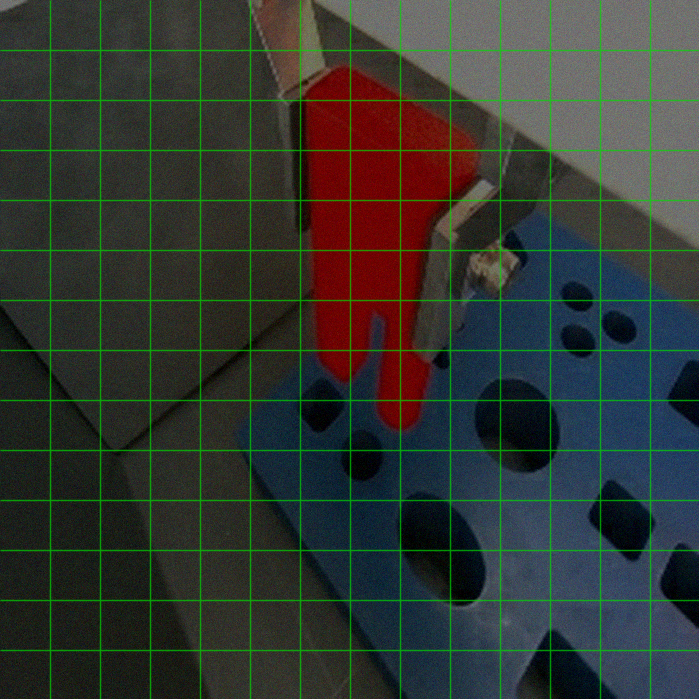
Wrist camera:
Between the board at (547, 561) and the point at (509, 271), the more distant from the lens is the board at (547, 561).
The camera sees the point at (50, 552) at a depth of 0.190 metres.
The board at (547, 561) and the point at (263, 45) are 0.192 metres apart.
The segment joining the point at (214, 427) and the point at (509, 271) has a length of 0.240 metres.
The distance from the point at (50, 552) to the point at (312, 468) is 0.122 metres.
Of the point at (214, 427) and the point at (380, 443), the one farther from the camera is the point at (214, 427).
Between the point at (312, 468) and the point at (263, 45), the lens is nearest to the point at (263, 45).
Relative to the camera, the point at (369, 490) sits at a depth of 0.215 metres.
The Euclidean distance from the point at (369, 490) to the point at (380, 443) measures 0.021 metres.
